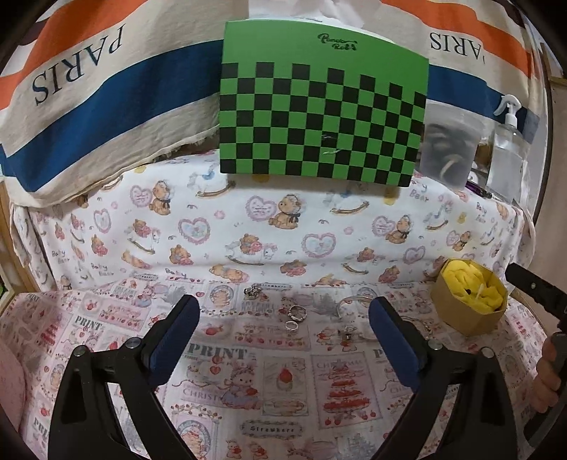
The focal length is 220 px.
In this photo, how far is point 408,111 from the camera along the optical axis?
0.454 feet

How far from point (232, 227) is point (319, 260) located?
0.333ft

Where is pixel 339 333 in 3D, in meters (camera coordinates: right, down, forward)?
(0.058, 0.098, 0.198)

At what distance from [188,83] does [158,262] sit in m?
0.207

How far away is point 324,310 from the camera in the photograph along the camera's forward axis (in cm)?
22.6

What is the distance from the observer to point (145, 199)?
19.6cm

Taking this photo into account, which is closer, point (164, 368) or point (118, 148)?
point (164, 368)

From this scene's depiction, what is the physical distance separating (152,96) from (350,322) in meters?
0.306

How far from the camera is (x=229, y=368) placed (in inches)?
6.02

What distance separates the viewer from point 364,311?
22.5 cm

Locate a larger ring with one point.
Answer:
[297,313]

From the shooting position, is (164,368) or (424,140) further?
(424,140)

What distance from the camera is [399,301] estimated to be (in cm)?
23.3

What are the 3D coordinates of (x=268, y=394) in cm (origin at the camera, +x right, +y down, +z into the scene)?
(-1.1, 12.4, 13.7)

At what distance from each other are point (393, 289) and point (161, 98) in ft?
1.137

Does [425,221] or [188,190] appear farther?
[425,221]

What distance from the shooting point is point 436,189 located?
7.94 inches

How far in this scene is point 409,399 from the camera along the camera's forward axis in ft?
0.409

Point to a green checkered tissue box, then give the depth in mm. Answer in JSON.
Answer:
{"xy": [319, 113], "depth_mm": 143}

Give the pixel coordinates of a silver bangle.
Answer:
(354, 304)

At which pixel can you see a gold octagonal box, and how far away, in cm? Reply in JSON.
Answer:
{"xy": [457, 311], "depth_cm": 18.5}
